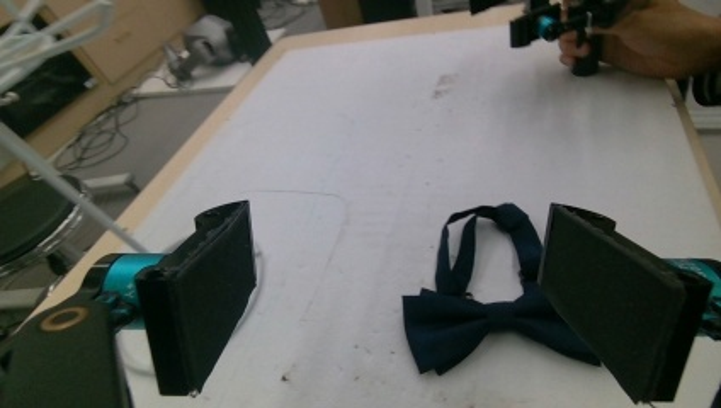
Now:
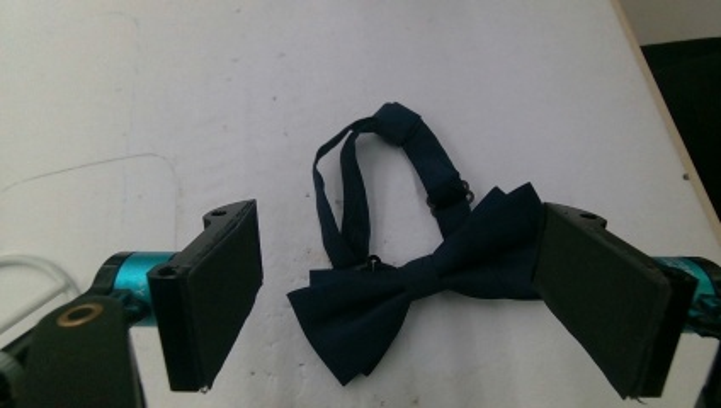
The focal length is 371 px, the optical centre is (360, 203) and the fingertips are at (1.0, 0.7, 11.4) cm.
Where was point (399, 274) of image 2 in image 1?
[484, 306]
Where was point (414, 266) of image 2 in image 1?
[497, 305]
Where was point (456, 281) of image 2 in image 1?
[529, 324]
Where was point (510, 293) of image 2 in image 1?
[571, 350]
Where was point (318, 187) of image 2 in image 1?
[443, 238]
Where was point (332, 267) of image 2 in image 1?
[436, 292]
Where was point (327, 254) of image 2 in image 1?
[435, 284]
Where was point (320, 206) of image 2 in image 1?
[440, 251]
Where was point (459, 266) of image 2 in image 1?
[533, 313]
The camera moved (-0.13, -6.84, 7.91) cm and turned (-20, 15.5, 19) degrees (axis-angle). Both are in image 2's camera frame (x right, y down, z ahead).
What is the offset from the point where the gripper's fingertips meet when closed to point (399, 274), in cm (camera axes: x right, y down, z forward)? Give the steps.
Same point in image 1: (484, 306)
Lens distortion: small
Without the rotation = (484, 306) rotated by (20, -15.5, -19) degrees = (383, 147)
Disparity in y = 147 − 274 = -127 px
Pixels from centre = 147 − 203 = -56 px
Depth = (focal length × move down − pixels from centre × move ahead) / disparity = (371 × (-6.84) − (-56) × 7.91) / (-127) = (-2537.64 − (-442.96)) / (-127) = -2094.68 / (-127) = 16.5 cm
Right of the camera = (x − centre x) × depth / focal length = (399 − 360) × 16.5 / 371 = 1.7 cm
Down from the camera = (y − centre y) × depth / focal length = (274 − 203) × 16.5 / 371 = 3.2 cm
Offset = (right, down, depth) − fingertips = (1.7, 3.2, 16.5) − (1.0, 0.7, 11.4) = (0.7, 2.5, 5.1) cm
Between the fingers? no
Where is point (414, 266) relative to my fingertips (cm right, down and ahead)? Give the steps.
Same point in image 1: (497, 305)
Lens distortion: small
Without the rotation = (497, 305) rotated by (20, -15.5, -19) degrees = (393, 142)
Disparity in y = 142 − 266 = -124 px
Pixels from centre = 142 − 203 = -61 px
Depth = (focal length × move down − pixels from centre × move ahead) / disparity = (371 × (-6.84) − (-61) × 7.91) / (-124) = (-2537.64 − (-482.51)) / (-124) = -2055.13 / (-124) = 16.6 cm
Right of the camera = (x − centre x) × depth / focal length = (414 − 360) × 16.6 / 371 = 2.4 cm
Down from the camera = (y − centre y) × depth / focal length = (266 − 203) × 16.6 / 371 = 2.8 cm
Offset = (right, down, depth) − fingertips = (2.4, 2.8, 16.6) − (1.0, 0.7, 11.4) = (1.4, 2.1, 5.2) cm
Between the fingers? no
